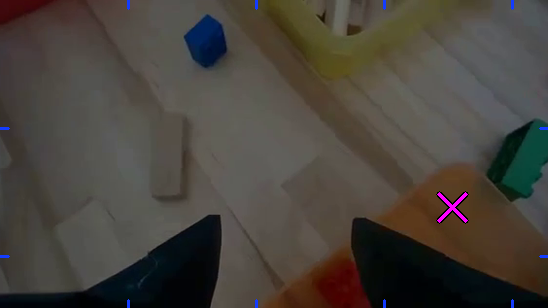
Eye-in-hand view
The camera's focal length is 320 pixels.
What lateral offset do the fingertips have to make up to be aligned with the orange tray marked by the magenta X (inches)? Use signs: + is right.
6
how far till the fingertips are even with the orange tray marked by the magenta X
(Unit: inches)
5
